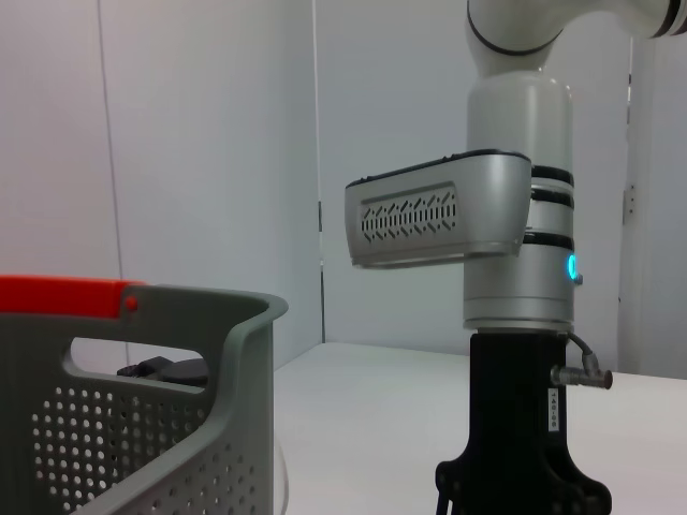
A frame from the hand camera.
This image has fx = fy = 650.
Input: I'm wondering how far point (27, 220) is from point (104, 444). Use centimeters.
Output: The 3D distance between point (104, 444) and point (27, 220) comes to 18.1 centimeters.
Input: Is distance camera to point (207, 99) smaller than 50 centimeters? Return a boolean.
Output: False
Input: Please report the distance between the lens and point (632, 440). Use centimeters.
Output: The distance between the lens and point (632, 440) is 59.3 centimeters.
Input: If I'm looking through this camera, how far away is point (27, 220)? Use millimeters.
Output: Relative to the camera, point (27, 220) sits at a depth of 488 millimeters.
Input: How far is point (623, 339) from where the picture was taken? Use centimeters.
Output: Point (623, 339) has a depth from the camera of 80.8 centimeters.
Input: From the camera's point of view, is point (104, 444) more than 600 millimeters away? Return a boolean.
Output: False
